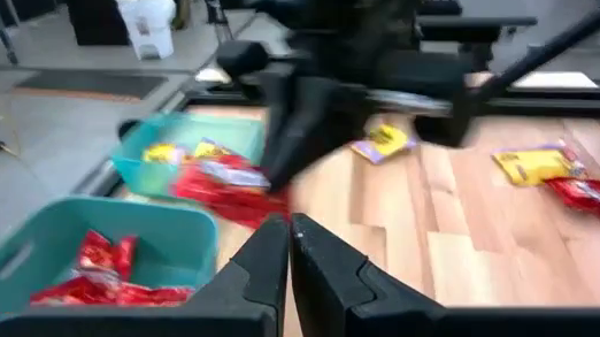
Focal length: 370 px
Roughly how long would you say the yellow packet located at (538, 165) is?
9.1 cm
In this picture, how far from the camera is the red candy packet located at (241, 201)?
23.3 cm
Of the two, the teal bin located at (29, 263) and the yellow packet located at (538, 165), which one is farther back?
the yellow packet
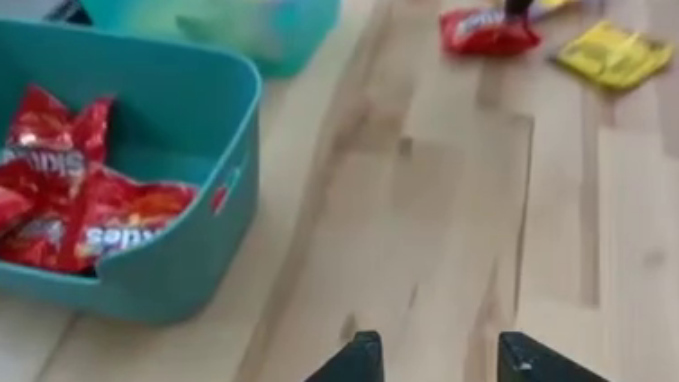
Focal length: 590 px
Roughly how long would you say the red packet located at (478, 33) is?
7.2 cm
In this picture, how far from the camera is the yellow candy packet located at (613, 56)?
44.2 cm
